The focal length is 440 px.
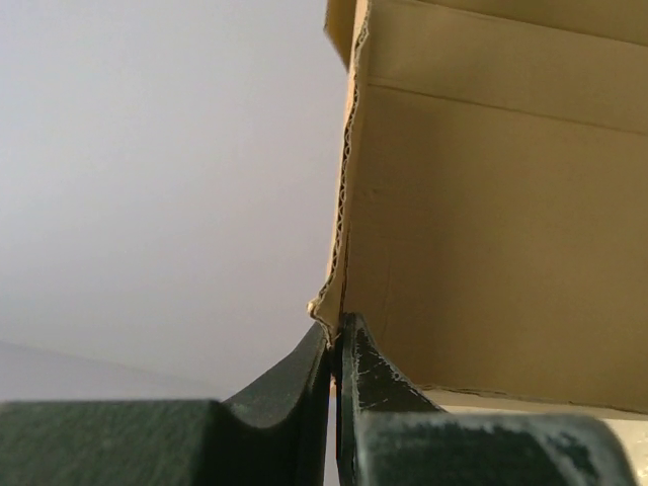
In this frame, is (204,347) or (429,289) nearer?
(429,289)

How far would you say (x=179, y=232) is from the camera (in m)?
0.664

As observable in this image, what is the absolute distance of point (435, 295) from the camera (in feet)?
0.704

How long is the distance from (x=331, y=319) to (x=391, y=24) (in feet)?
0.604

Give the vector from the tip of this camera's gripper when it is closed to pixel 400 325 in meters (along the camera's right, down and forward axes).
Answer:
(0.031, 0.015, 0.060)

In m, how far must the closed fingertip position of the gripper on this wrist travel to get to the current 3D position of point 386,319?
0.066

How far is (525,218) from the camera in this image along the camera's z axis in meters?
0.227

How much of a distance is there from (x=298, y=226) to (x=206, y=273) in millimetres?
161

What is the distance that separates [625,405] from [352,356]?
0.579 ft

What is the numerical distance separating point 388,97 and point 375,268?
96 mm

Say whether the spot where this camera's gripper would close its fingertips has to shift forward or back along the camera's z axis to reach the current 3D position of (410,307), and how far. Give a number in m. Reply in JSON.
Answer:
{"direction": "forward", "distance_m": 0.064}

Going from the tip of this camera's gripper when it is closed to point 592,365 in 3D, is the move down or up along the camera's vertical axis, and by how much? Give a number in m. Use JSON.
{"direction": "down", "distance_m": 0.036}

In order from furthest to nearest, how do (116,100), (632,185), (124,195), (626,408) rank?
(124,195), (116,100), (632,185), (626,408)

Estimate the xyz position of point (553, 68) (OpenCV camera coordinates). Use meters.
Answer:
(0.137, -0.104, 0.247)

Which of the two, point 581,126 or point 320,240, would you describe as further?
point 320,240

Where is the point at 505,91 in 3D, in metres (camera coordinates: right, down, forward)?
(0.106, -0.088, 0.243)

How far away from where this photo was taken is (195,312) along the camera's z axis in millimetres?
716

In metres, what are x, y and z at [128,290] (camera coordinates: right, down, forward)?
(-0.292, 0.071, 0.680)

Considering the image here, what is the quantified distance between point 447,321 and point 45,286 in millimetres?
636

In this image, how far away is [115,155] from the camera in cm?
61.1

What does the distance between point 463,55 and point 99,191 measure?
1.774ft

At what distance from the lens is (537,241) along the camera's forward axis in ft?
0.735

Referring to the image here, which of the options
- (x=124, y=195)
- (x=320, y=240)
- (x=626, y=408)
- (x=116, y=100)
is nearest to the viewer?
(x=626, y=408)

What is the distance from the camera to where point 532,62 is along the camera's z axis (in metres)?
0.247

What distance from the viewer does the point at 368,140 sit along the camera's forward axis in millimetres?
230

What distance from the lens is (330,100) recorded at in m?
0.640

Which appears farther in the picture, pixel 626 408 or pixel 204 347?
pixel 204 347
